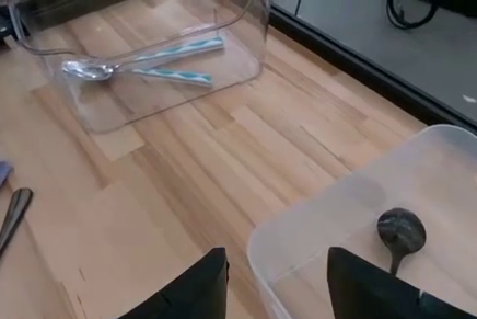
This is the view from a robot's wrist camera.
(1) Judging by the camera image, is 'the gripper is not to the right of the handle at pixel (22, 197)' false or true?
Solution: False.
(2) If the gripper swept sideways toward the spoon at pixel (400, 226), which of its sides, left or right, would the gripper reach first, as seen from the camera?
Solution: Left.
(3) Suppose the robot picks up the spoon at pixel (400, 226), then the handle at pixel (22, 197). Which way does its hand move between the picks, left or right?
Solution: Left.
